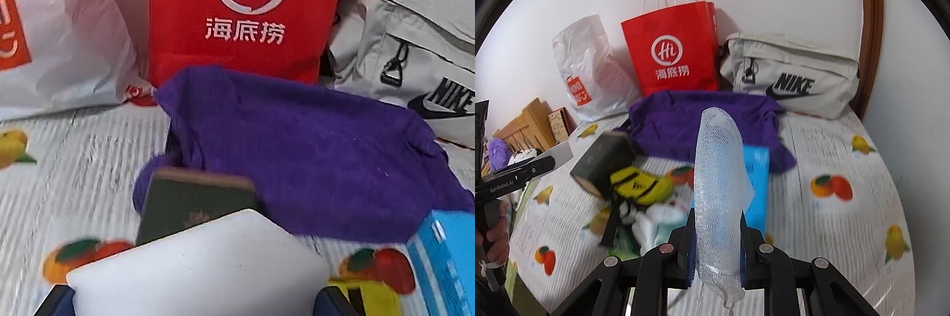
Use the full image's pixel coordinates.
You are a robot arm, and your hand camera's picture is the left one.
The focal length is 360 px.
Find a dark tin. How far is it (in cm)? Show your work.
Position in the image: (191, 205)
Edge pixels: (141, 208), (250, 181)
Span in pixels = sqrt((250 - 141)**2 + (208 - 181)**2) = 112 px
True span ~ 8.2 cm
Distance = focal length * true span / span in pixels = 360 * 8.2 / 112 = 26.4 cm
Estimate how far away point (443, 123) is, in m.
0.43
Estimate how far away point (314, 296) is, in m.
0.10
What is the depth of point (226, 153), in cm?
36.8
